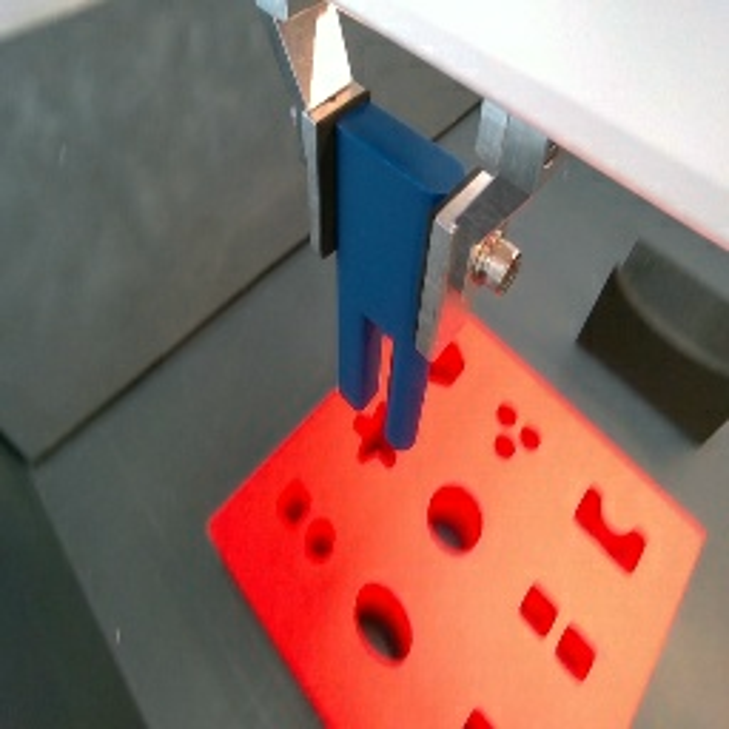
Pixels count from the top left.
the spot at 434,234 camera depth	11.5 centimetres.
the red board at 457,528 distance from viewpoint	31.9 centimetres.
